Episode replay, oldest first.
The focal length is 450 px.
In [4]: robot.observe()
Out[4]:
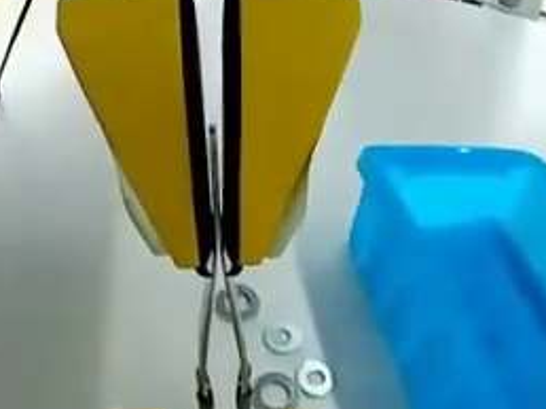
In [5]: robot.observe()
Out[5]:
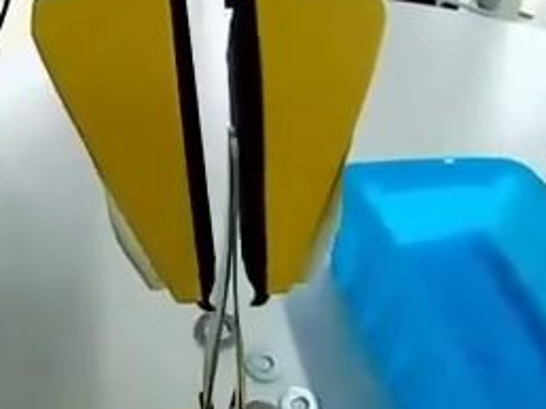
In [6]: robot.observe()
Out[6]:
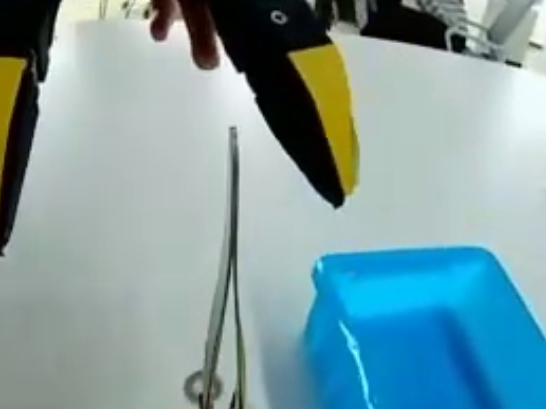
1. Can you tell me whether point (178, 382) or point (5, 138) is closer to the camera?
Point (5, 138).
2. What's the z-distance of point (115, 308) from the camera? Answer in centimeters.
23.9cm.
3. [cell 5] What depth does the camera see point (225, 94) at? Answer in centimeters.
35.7cm.
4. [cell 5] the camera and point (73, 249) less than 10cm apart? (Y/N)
N.
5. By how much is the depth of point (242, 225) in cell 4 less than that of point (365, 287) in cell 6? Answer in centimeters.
17.2cm.
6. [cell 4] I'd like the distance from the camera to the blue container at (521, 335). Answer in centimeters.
18.9cm.
